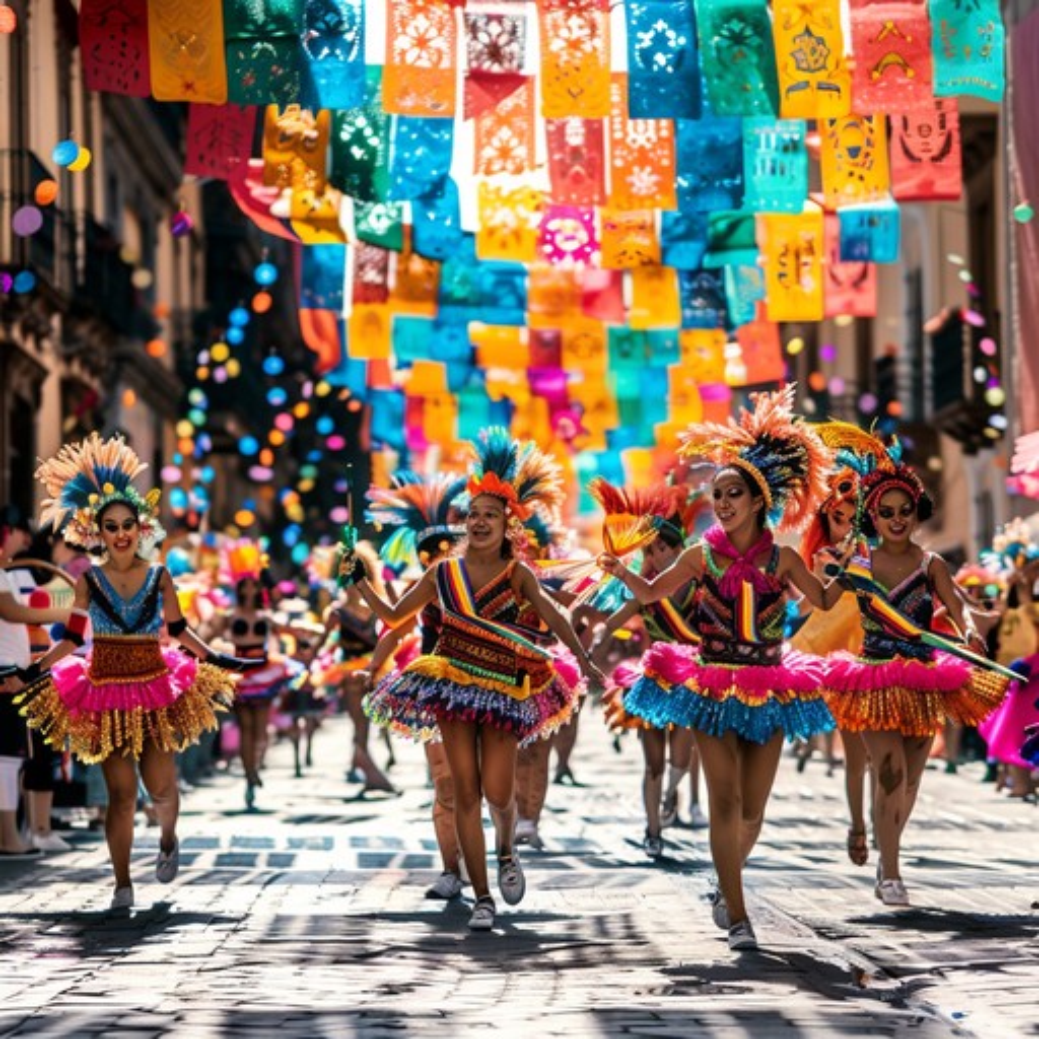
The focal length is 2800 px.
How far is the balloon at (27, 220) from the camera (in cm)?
1550.8
